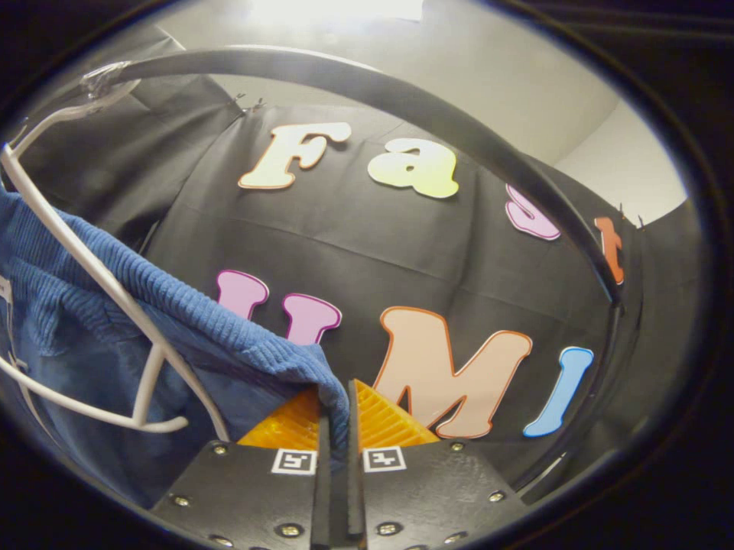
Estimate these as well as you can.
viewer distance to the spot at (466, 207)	21.5 in.
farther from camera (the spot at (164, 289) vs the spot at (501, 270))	The spot at (501, 270).
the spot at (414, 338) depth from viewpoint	16.3 in.
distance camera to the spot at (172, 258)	18.9 in.
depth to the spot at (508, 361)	16.5 in.
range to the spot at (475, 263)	19.4 in.
